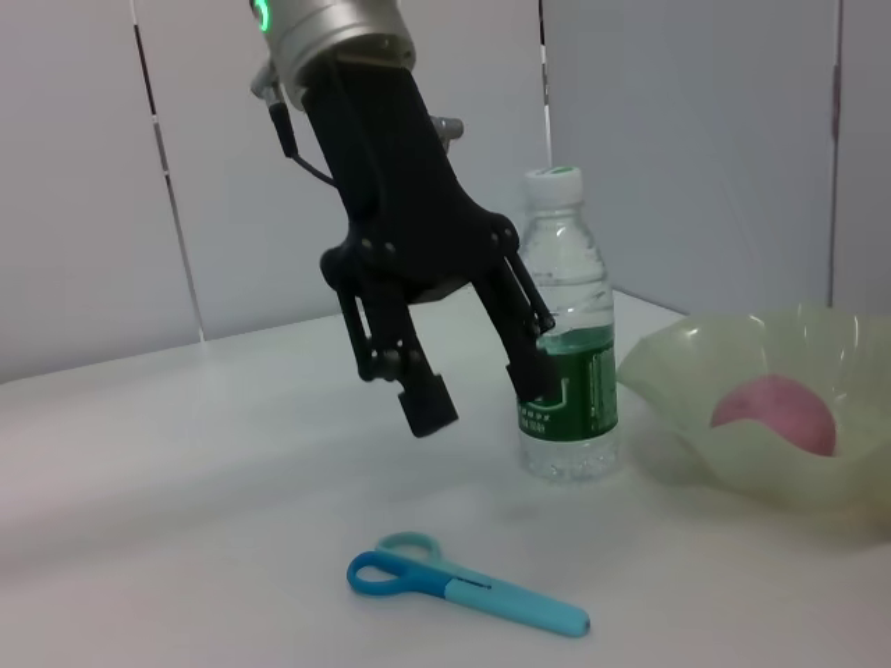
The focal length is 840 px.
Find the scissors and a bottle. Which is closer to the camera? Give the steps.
Scissors: pixel (432, 576), depth ≈ 39.9 cm
Bottle: pixel (567, 430), depth ≈ 47.2 cm
Comparison: 39.9 < 47.2
Answer: scissors
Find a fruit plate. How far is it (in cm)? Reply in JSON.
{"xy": [685, 368], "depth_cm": 54.3}
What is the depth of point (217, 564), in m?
0.44
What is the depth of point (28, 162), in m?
0.75
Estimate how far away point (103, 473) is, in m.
0.56
